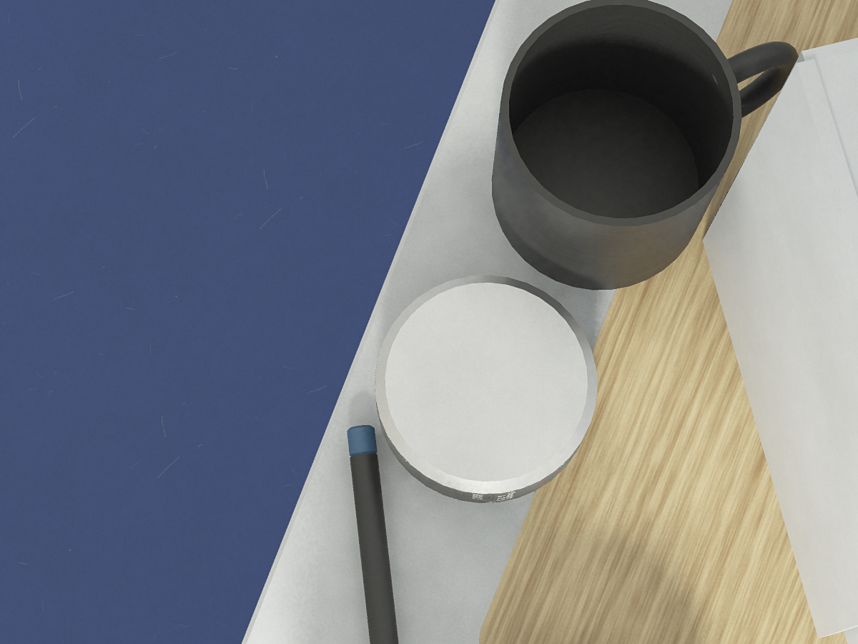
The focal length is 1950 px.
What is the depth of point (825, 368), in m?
0.643
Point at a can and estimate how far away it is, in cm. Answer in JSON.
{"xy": [485, 388], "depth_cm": 73.9}
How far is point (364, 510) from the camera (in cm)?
75.4
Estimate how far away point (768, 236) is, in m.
0.676
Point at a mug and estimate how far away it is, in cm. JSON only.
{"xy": [620, 137], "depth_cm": 79.4}
